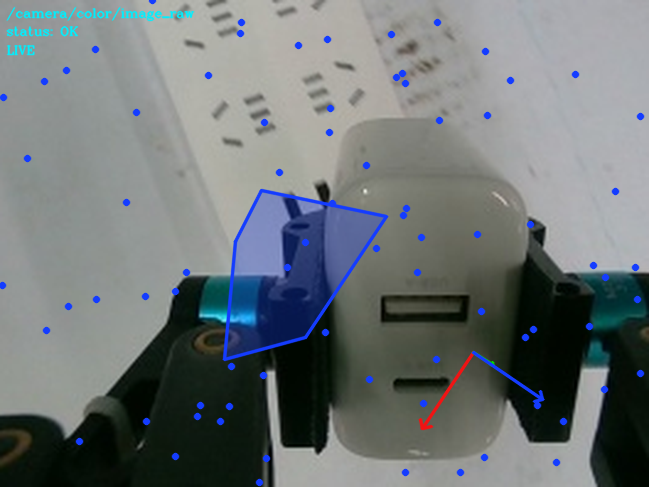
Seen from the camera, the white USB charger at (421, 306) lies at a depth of 9 cm.
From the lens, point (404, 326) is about 9 cm away.
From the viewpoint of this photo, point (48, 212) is 24 cm away.
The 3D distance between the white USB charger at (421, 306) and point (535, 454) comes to 20 cm.
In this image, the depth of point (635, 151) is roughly 26 cm.
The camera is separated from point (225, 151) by 22 cm.
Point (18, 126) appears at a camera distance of 24 cm.
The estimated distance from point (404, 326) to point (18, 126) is 22 cm.
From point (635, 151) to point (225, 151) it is 20 cm.
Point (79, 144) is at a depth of 24 cm.
